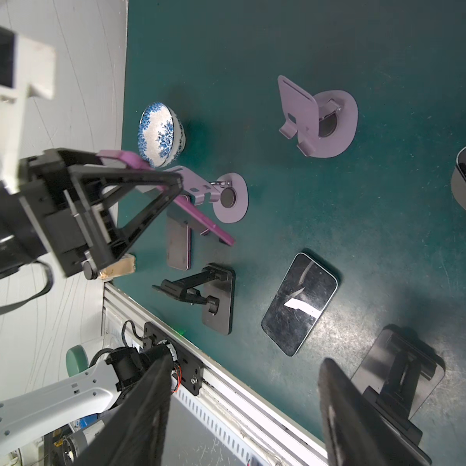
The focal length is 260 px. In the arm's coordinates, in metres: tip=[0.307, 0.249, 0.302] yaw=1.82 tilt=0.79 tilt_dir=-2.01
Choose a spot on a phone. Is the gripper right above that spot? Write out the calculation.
Phone: pixel (307, 288)
Spot straight below the gripper: (387, 271)
Gap right in the picture ≈ -0.100 m
Gap up in the picture ≈ -0.031 m
Picture right, in the arm's axes = (cos(yaw), sin(yaw)) = (cos(1.82), sin(1.82)) = (-0.247, 0.969)
Picture up, in the arm's axes = (-sin(yaw), cos(yaw)) = (-0.969, -0.247)
Move = gap right × picture right + gap up × picture up = -0.100 × (-0.247, 0.969) + (-0.031) × (-0.969, -0.247) = (0.055, -0.089) m
New position = tip + move = (0.307, 0.249) + (0.055, -0.089) = (0.362, 0.160) m
Length of the move = √(0.055² + (-0.089)²) = 0.105 m
Lined up (within 0.02 m)? 0.105 ≥ 0.02, so no
